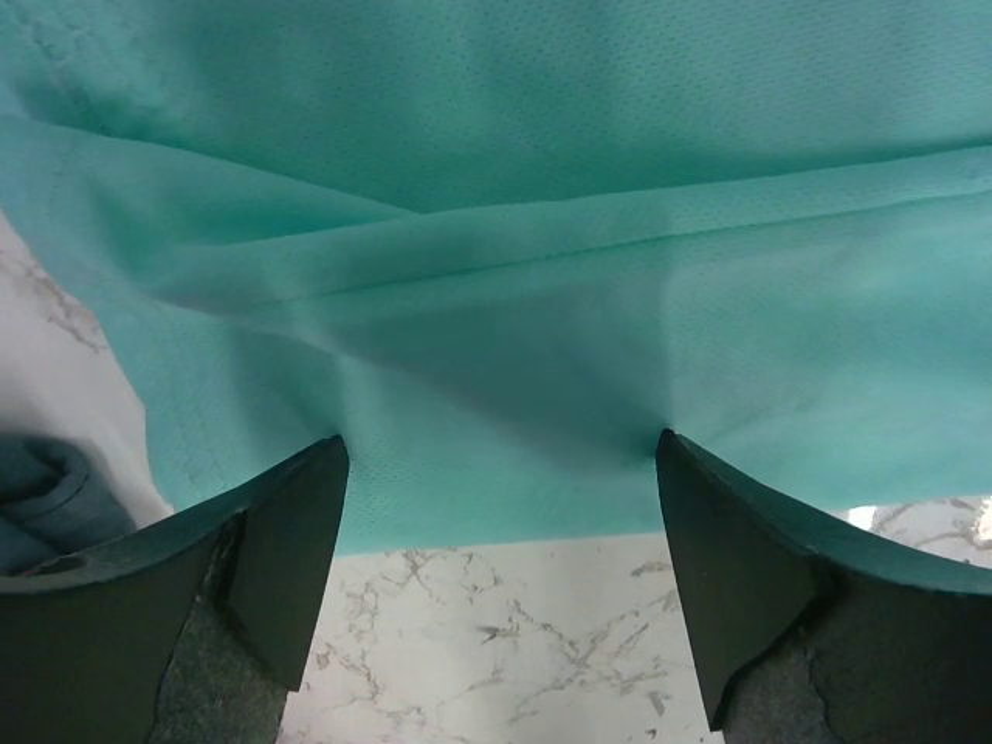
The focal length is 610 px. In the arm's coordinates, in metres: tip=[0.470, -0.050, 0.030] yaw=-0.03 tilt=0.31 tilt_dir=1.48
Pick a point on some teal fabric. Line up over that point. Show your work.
Teal fabric: at (490, 241)
Spot straight below the gripper: (497, 441)
Gap right in the image ≈ -0.002 m
Gap up in the image ≈ 0.053 m
Image right, in the arm's axes = (cos(yaw), sin(yaw)) = (cos(-0.03), sin(-0.03)) = (1.000, -0.030)
Image up, in the arm's axes = (-sin(yaw), cos(yaw)) = (0.030, 1.000)
Move = gap right * image right + gap up * image up = -0.002 * (1.000, -0.030) + 0.053 * (0.030, 1.000) = (0.000, 0.053) m
New position = tip + move = (0.470, -0.050) + (0.000, 0.053) = (0.470, 0.003) m
Distance to move = sqrt(0.000^2 + 0.053^2) = 0.053 m
Lined up already (within 0.02 m)? 0.053 >= 0.02, so no
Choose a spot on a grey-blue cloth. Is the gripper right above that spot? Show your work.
Grey-blue cloth: at (59, 510)
Spot straight below the gripper: (497, 441)
Gap right in the image ≈ -0.117 m
Gap up in the image ≈ -0.020 m
Image right, in the arm's axes = (cos(yaw), sin(yaw)) = (cos(-0.03), sin(-0.03)) = (1.000, -0.030)
Image up, in the arm's axes = (-sin(yaw), cos(yaw)) = (0.030, 1.000)
Move = gap right * image right + gap up * image up = -0.117 * (1.000, -0.030) + (-0.020) * (0.030, 1.000) = (-0.118, -0.016) m
New position = tip + move = (0.470, -0.050) + (-0.118, -0.016) = (0.352, -0.066) m
Distance to move = sqrt((-0.118)^2 + (-0.016)^2) = 0.119 m
Lined up (within 0.02 m)? 0.119 >= 0.02, so no
